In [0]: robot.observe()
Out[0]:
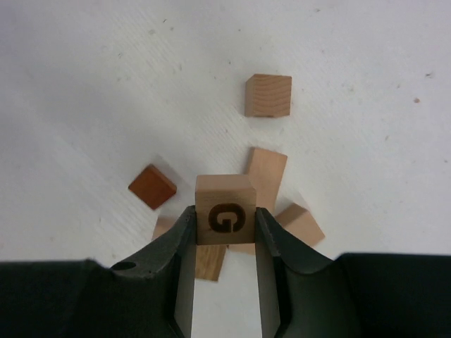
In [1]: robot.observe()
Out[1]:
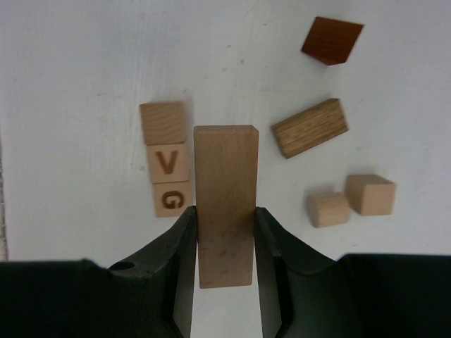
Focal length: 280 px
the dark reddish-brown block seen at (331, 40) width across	3.7 centimeters
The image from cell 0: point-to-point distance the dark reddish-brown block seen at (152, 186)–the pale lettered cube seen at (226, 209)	7.9 centimeters
